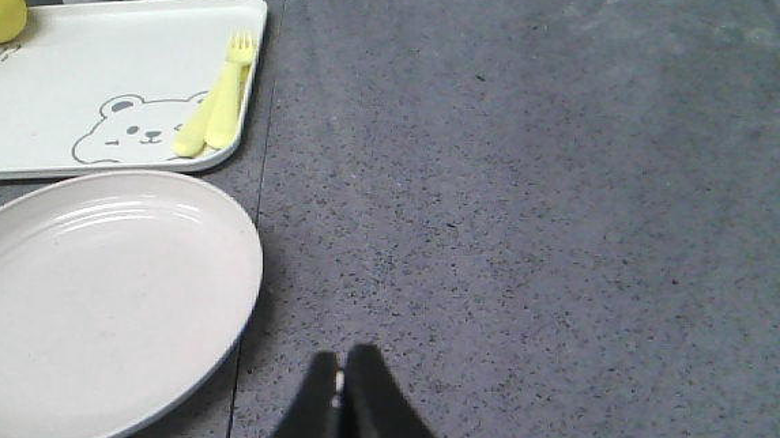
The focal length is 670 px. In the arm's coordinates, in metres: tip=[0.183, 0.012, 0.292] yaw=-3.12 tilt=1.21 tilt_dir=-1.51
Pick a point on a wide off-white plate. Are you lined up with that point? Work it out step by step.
Wide off-white plate: at (75, 310)
Going straight down, the gripper lands: below the picture
Gap right in the picture ≈ -0.178 m
Gap up in the picture ≈ 0.187 m
Picture right, in the arm's axes = (cos(yaw), sin(yaw)) = (cos(-3.12), sin(-3.12)) = (-1.000, -0.022)
Picture up, in the arm's axes = (-sin(yaw), cos(yaw)) = (0.022, -1.000)
Move = gap right × picture right + gap up × picture up = -0.178 × (-1.000, -0.022) + 0.187 × (0.022, -1.000) = (0.182, -0.183) m
Goal = tip + move = (0.183, 0.012) + (0.182, -0.183) = (0.365, -0.171) m
Length of the move = √(0.182² + (-0.183)²) = 0.258 m
Lined up (within 0.02 m)? 0.258 ≥ 0.02, so no
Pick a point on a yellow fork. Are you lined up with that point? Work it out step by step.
Yellow fork: at (218, 104)
Going straight down, the gripper lands: below the picture
Gap right in the picture ≈ -0.118 m
Gap up in the picture ≈ 0.379 m
Picture right, in the arm's axes = (cos(yaw), sin(yaw)) = (cos(-3.12), sin(-3.12)) = (-1.000, -0.022)
Picture up, in the arm's axes = (-sin(yaw), cos(yaw)) = (0.022, -1.000)
Move = gap right × picture right + gap up × picture up = -0.118 × (-1.000, -0.022) + 0.379 × (0.022, -1.000) = (0.126, -0.376) m
Goal = tip + move = (0.183, 0.012) + (0.126, -0.376) = (0.309, -0.364) m
Length of the move = √(0.126² + (-0.376)²) = 0.397 m
Lined up (within 0.02 m)? 0.397 ≥ 0.02, so no
